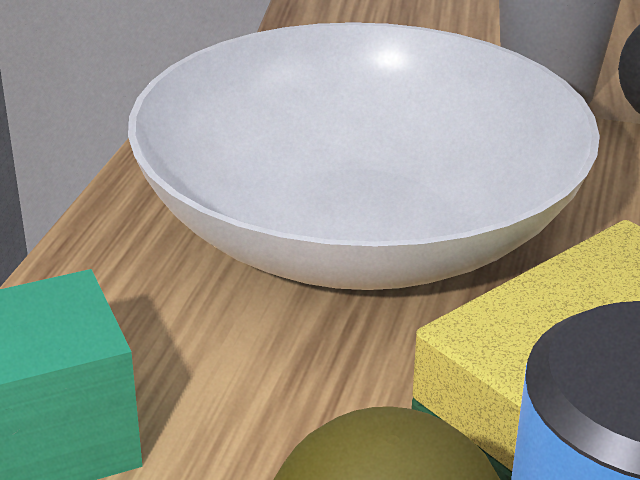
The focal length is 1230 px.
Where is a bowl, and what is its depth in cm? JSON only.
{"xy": [362, 151], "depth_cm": 56.9}
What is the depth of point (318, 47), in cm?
57.8
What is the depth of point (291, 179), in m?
0.550
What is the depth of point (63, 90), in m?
2.017
